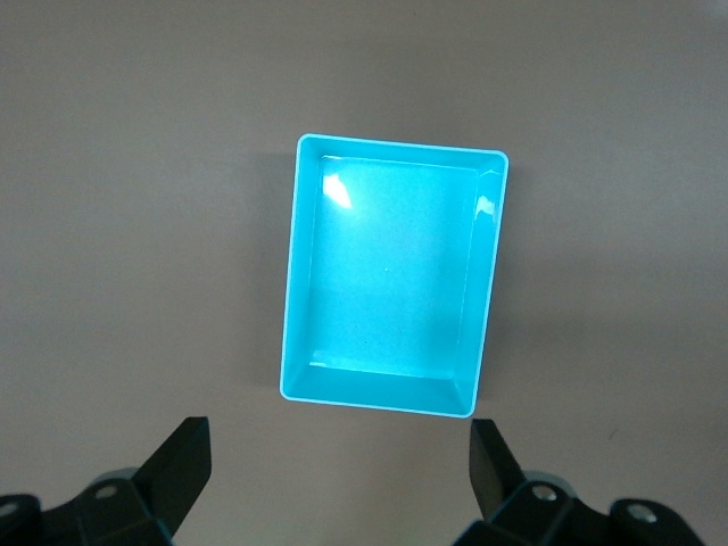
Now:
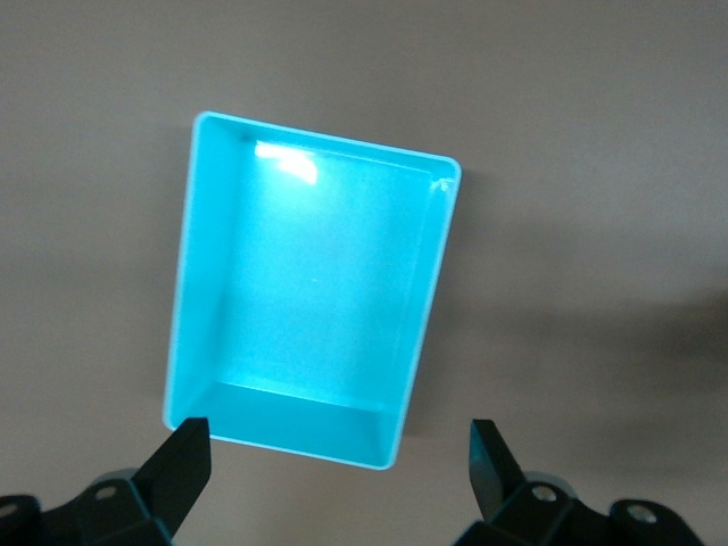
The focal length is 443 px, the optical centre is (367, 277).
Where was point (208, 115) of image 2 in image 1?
[307, 136]
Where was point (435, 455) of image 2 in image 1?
[502, 416]
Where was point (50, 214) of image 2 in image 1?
[166, 234]
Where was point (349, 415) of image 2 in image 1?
[426, 384]
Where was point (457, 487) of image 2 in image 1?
[525, 444]
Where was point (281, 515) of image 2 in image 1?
[370, 484]
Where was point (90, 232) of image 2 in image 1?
[198, 246]
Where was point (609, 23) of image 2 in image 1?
[610, 37]
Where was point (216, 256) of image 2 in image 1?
[307, 254]
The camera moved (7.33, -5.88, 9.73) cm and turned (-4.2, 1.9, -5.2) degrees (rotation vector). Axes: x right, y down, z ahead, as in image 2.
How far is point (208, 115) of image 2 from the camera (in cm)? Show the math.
In image 1: (307, 136)
Lens distortion: small
Corrected for the turn = (307, 136) rotated by (4.2, -1.9, 5.2) degrees = (305, 93)
Disparity in x = 305 − 208 = 97 px
Pixels from centre = 305 − 367 = -62 px
Depth = (focal length × move right − pixels from centre × move ahead) / disparity = (443 × 7.33 − (-62) × 9.73) / 97 = (3247.19 − (-603.26)) / 97 = 3850.45 / 97 = 39.7 cm
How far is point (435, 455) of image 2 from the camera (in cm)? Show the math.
In image 1: (502, 416)
Lens distortion: small
Corrected for the turn = (502, 416) rotated by (4.2, -1.9, 5.2) degrees = (472, 391)
Disparity in y = 391 − 455 = -64 px
Pixels from centre = 391 − 277 = 114 px
Depth = (focal length × move down − pixels from centre × move ahead) / disparity = (443 × (-5.88) − 114 × 9.73) / (-64) = (-2604.84 − 1109.22) / (-64) = -3714.06 / (-64) = 58.0 cm
